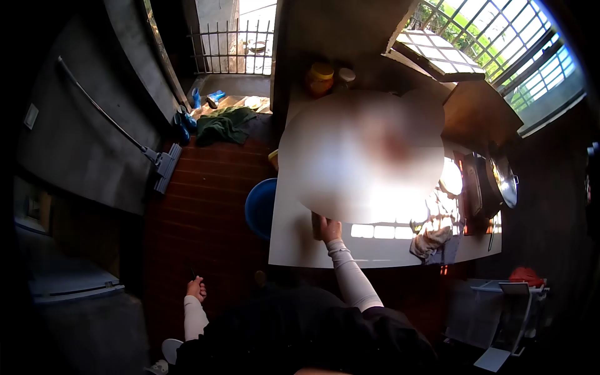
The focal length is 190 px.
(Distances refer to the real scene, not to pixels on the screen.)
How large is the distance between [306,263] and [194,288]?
14.44 inches

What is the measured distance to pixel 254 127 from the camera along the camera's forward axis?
144.2 cm

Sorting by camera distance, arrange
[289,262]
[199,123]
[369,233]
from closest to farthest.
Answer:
1. [289,262]
2. [369,233]
3. [199,123]

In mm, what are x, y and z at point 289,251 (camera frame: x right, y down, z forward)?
(-59, 188, 583)

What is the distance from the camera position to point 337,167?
0.68 metres

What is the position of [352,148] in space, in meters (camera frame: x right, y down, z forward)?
(0.162, -0.161, 0.695)

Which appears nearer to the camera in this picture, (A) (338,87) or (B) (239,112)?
(A) (338,87)

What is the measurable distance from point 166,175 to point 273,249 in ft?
3.72

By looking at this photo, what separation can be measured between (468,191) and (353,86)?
0.85m

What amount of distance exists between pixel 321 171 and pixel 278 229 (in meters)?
0.25

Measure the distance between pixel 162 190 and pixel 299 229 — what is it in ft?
4.00

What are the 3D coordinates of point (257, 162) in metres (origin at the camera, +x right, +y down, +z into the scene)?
(-0.360, -0.204, 1.306)

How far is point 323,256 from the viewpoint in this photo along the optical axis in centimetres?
57.0

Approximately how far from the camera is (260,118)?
1.50 meters

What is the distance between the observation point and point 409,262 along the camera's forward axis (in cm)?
68.2

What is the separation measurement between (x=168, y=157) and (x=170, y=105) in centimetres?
43.7

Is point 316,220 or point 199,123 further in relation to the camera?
point 199,123

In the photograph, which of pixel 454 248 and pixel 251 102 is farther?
pixel 251 102

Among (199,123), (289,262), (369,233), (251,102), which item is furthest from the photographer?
(251,102)

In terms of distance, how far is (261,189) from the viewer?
3.011 feet

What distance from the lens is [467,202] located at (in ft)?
2.62

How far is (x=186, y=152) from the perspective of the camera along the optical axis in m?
1.27

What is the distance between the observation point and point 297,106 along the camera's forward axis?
759 millimetres
